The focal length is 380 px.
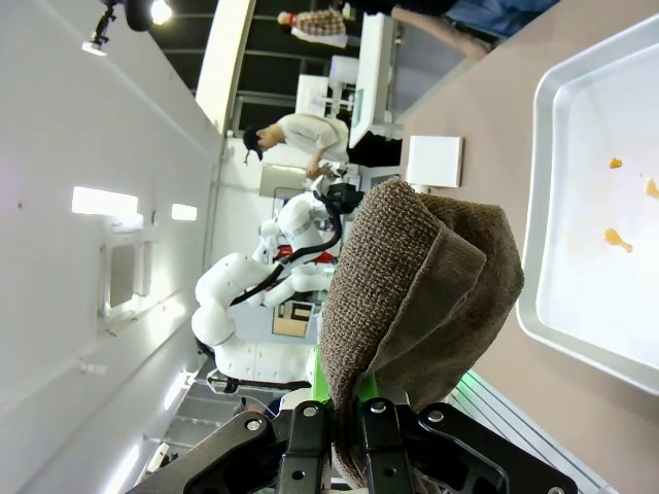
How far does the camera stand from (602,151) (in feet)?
1.102

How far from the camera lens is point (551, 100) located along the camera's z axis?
40.5 cm

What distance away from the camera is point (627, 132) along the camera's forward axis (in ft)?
0.946

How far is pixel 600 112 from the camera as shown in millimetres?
333
